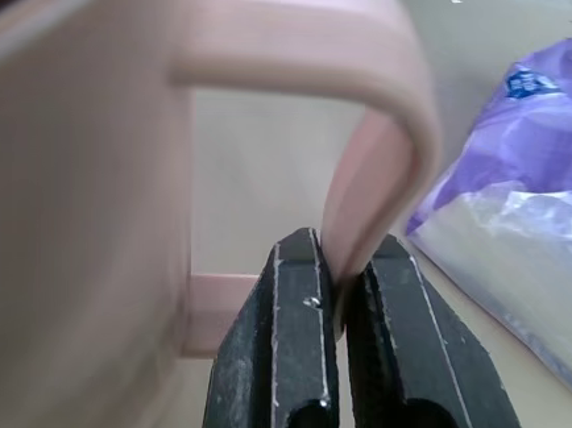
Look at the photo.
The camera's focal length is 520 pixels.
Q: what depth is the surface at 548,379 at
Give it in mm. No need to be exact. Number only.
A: 169
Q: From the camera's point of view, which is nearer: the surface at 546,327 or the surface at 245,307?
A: surface at 245,307
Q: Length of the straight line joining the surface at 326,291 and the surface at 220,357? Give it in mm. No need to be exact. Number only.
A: 17
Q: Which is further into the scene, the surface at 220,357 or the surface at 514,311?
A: surface at 514,311
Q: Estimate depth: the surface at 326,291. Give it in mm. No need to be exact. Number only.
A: 74
